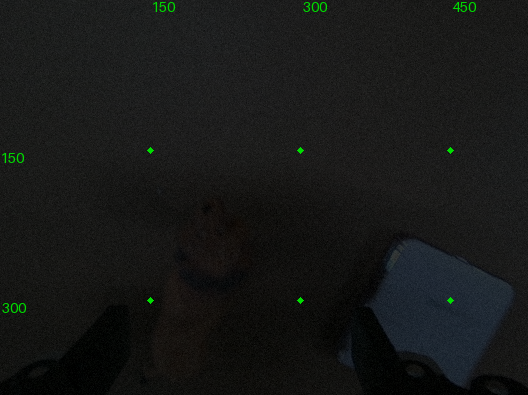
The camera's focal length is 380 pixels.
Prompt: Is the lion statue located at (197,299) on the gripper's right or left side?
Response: left

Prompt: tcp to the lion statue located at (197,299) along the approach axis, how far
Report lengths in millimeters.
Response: 15

